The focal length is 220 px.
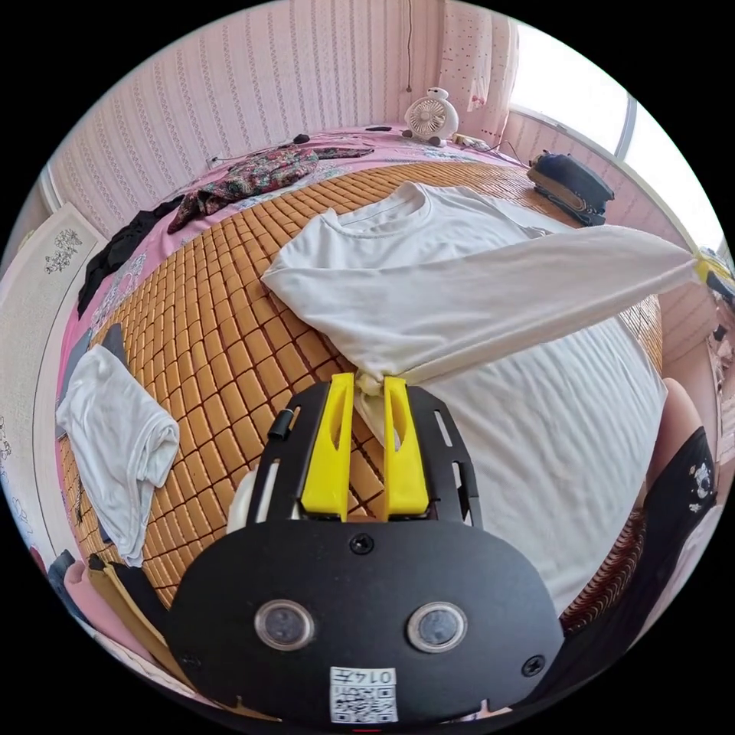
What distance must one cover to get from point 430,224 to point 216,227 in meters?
0.42

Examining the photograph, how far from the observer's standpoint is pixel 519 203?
367mm

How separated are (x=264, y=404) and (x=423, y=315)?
0.18 meters

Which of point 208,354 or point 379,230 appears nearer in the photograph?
point 208,354

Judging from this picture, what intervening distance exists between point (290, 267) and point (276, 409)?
16.0 centimetres

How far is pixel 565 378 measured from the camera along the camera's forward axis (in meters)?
0.19

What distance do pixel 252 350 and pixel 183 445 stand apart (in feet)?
0.42

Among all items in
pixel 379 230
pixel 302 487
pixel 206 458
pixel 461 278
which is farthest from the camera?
pixel 379 230

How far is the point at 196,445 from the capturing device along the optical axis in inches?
6.51

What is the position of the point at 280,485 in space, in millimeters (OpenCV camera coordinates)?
(-30, 38, 63)

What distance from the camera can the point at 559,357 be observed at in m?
0.20

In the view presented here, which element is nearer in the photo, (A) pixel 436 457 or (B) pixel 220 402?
(A) pixel 436 457

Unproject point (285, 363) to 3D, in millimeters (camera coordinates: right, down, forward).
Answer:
(-82, -10, 197)

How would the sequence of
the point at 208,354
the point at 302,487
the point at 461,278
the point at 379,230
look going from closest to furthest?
1. the point at 302,487
2. the point at 208,354
3. the point at 461,278
4. the point at 379,230

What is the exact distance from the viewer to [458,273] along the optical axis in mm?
240

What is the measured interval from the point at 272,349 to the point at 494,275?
0.942 ft

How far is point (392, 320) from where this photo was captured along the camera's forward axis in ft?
0.68

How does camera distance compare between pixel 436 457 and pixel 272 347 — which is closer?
pixel 436 457

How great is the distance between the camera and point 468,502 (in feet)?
0.20

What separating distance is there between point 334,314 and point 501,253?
0.876 feet

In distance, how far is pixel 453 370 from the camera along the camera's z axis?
19.1cm

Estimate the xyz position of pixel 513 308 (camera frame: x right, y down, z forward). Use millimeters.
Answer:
(169, -77, 217)

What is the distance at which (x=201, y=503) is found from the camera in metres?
0.14
